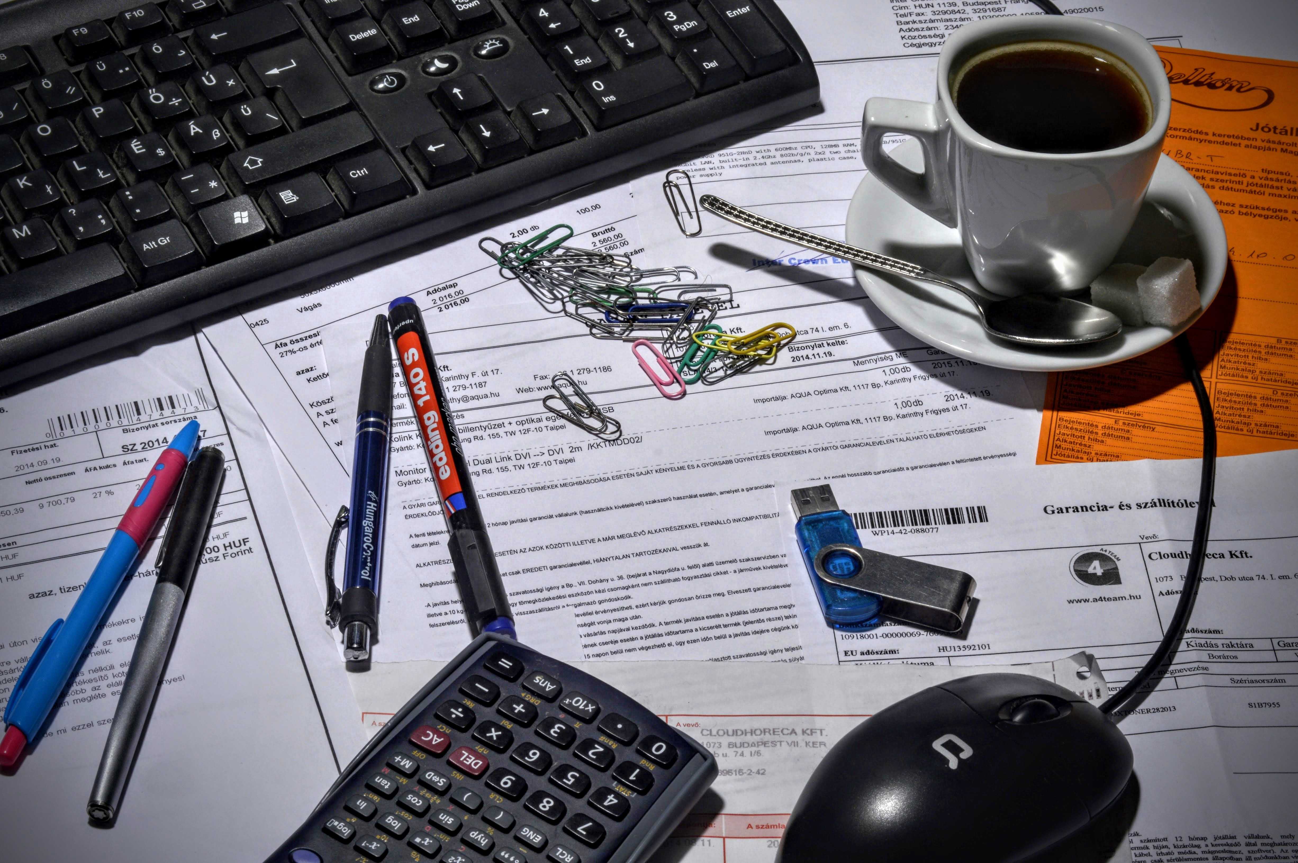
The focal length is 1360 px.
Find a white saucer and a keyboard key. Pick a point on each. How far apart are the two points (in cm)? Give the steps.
White saucer: pixel (943, 253), depth ≈ 43.3 cm
Keyboard key: pixel (300, 149), depth ≈ 43.0 cm
Difference in the image plane ≈ 20.6 cm
Depth difference = 43.3 - 43.0 = 0.3 cm
Distance = √(difference in the image plane² + depth difference²) = √(20.6² + 0.3²) = 20.6 cm
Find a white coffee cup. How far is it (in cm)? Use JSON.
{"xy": [1019, 184], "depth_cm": 37.4}
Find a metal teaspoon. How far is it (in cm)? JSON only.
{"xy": [994, 316], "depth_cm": 41.0}
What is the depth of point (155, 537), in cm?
40.0
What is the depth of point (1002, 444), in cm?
40.8
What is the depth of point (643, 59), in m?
0.455
